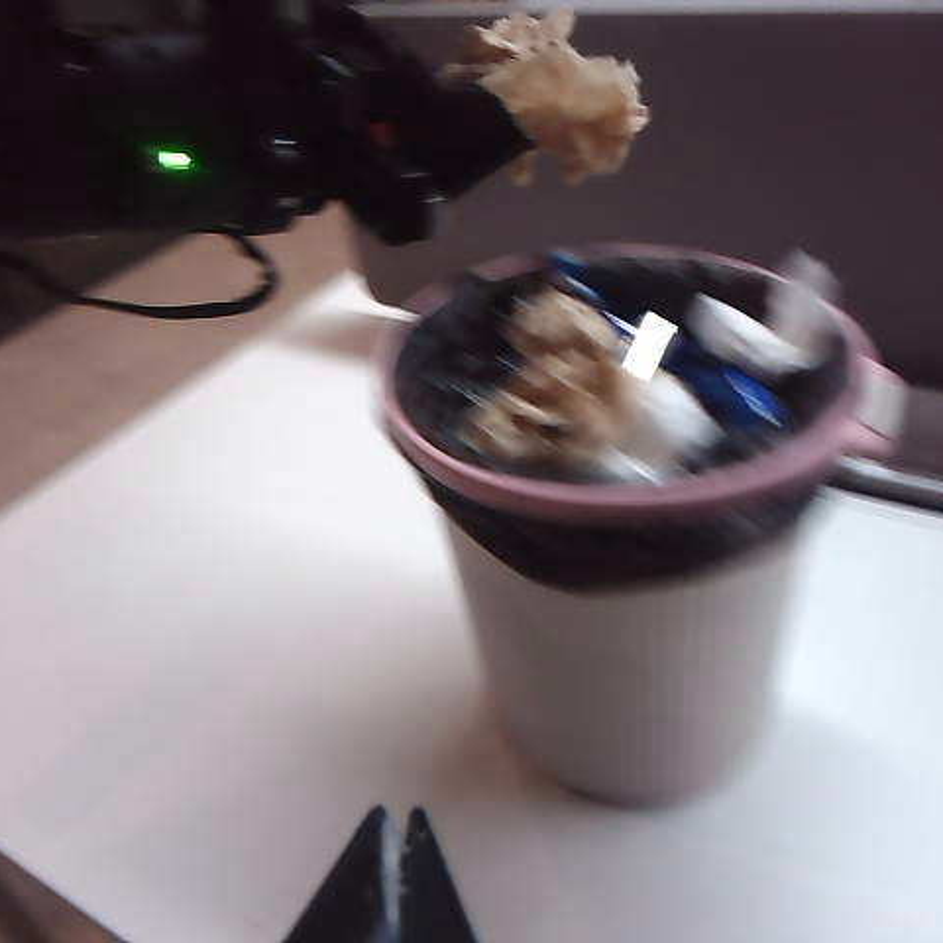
1. Does the trash can @ (631, 651) lie left or right of the jaws?
Right!
2. How much farther forward along the gripper's axis is the trash can @ (631, 651) than the fingertips in centimetres?
27 cm ahead.
